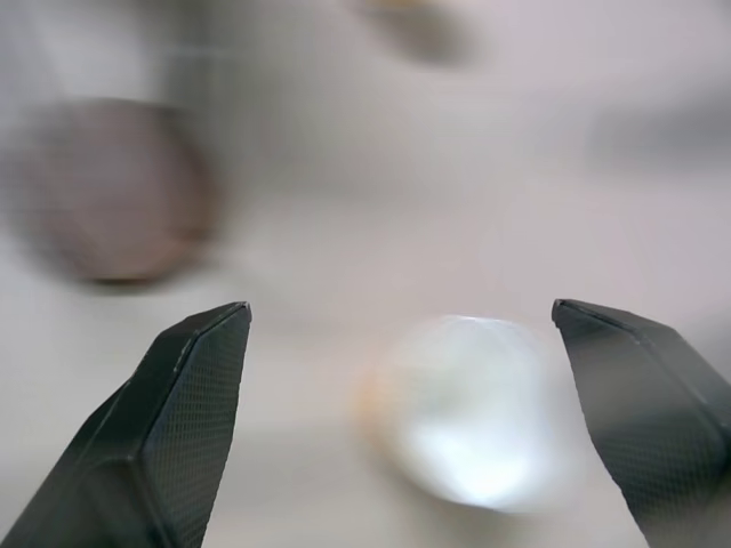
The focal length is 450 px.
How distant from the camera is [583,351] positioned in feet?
0.296

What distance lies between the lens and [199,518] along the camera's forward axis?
7.1cm

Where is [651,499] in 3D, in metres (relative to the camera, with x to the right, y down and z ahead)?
(0.046, 0.035, 0.070)

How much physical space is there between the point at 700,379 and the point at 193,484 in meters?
0.078

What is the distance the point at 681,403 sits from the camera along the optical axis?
0.064 metres

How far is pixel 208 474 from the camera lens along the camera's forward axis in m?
0.075

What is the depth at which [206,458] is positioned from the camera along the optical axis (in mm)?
74

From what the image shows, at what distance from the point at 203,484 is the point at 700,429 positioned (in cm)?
7.4

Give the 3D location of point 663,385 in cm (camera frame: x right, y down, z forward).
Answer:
(4.6, 1.7, 6.8)

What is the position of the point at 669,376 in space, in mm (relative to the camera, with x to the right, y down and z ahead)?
(46, 15, 67)

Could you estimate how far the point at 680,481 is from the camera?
6.4 centimetres

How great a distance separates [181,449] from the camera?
0.215 feet

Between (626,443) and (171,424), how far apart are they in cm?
7.3

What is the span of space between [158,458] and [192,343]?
0.063 ft

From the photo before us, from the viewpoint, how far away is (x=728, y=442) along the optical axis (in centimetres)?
5.8

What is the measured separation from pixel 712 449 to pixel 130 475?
0.076 metres

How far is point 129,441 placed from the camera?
0.189 ft
